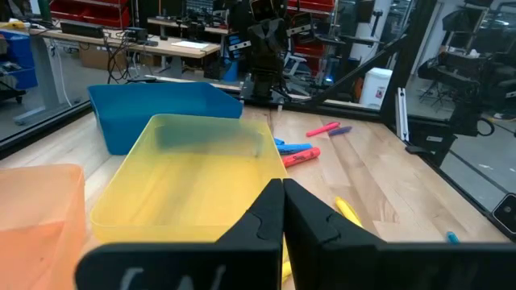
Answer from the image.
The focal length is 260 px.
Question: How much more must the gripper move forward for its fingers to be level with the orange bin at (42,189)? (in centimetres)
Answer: ~13.8 cm

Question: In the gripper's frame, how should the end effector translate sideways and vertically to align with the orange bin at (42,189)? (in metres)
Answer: Left: 0.235 m, then down: 0.077 m

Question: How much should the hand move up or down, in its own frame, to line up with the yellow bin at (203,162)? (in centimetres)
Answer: Down: 11.6 cm

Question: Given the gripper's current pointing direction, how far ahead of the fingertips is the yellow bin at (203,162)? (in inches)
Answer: ~11.9 in

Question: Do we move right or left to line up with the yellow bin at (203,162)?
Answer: Left

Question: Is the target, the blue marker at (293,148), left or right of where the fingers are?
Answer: Right

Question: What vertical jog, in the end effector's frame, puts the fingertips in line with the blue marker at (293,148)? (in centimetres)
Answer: Down: 11.6 cm

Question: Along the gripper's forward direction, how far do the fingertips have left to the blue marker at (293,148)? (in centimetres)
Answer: ~37.0 cm

